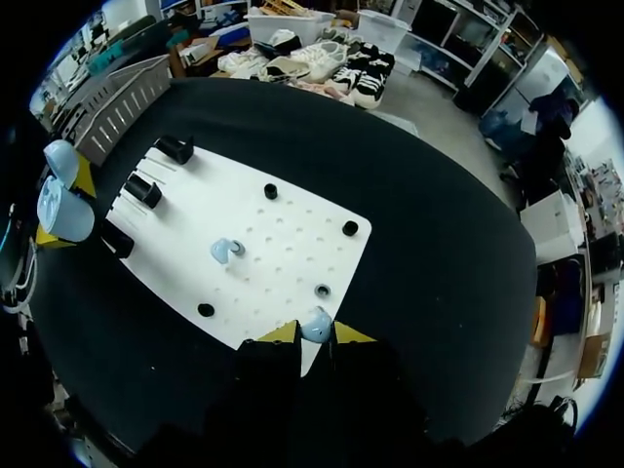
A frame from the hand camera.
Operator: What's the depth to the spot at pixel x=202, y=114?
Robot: 22.0 cm.
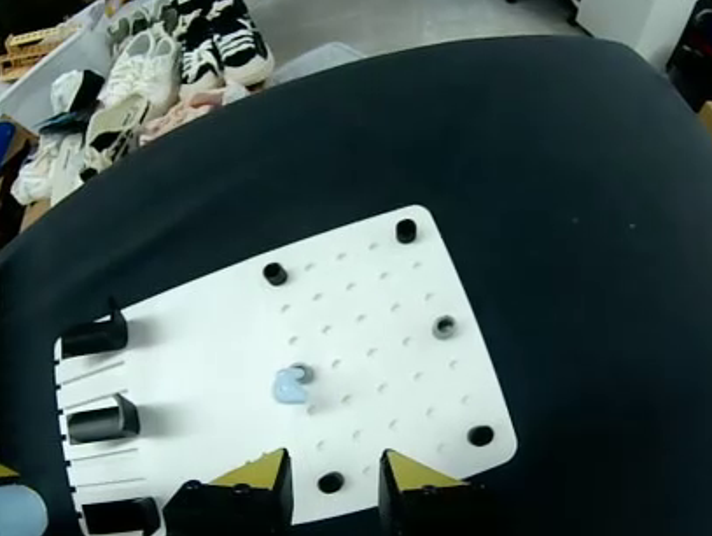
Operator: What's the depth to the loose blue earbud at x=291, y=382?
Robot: 16.3 cm.
